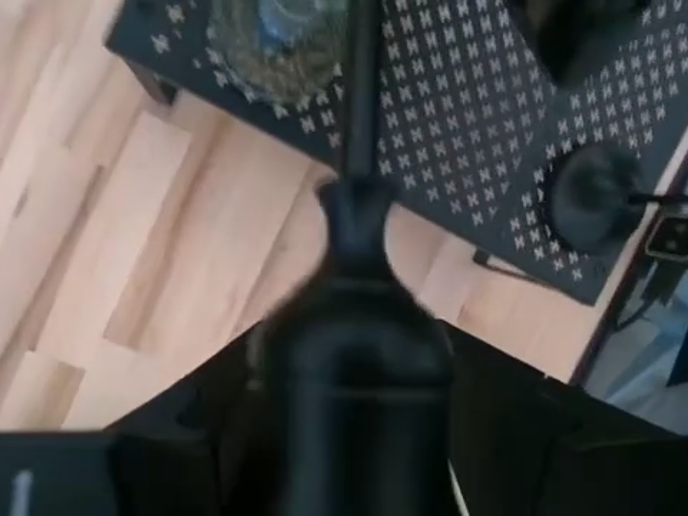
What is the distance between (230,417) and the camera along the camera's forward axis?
63 millimetres

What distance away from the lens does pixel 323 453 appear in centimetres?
6.9

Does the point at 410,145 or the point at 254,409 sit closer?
the point at 254,409

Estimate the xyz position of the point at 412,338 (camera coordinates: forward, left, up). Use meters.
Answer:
(0.073, -0.010, -0.013)

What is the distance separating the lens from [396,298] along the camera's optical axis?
0.247 feet

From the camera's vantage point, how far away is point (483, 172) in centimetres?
27.5

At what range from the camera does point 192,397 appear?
0.065 m

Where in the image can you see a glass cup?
(277, 35)

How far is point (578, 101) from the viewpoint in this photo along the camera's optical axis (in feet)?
0.932

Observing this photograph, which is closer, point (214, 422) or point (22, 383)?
point (214, 422)

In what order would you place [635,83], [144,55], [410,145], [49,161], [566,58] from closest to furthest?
1. [566,58]
2. [144,55]
3. [410,145]
4. [635,83]
5. [49,161]

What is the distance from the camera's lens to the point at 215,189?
363 mm

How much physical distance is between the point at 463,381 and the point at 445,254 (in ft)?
1.146

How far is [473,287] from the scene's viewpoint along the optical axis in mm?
439

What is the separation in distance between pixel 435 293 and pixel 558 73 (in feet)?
0.961

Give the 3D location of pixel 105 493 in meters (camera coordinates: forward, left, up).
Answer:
(0.035, 0.019, -0.018)

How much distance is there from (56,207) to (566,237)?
1.156 feet

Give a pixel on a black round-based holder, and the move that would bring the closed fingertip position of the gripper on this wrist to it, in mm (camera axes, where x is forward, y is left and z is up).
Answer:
(588,194), offset (171, -140, 57)

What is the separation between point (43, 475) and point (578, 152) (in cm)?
30.5
